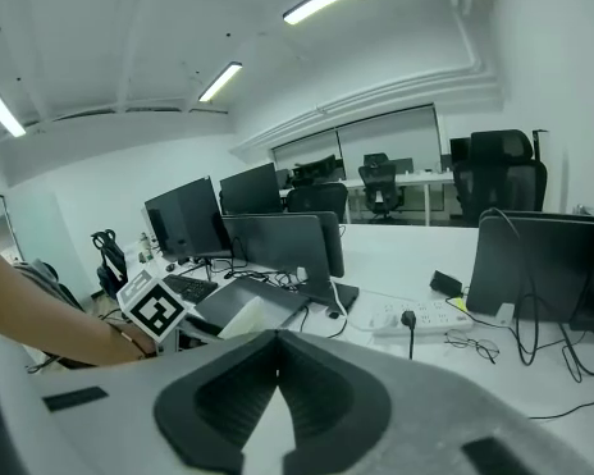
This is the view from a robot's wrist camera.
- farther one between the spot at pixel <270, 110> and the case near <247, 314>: The spot at pixel <270, 110>
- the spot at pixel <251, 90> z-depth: 392.2 cm
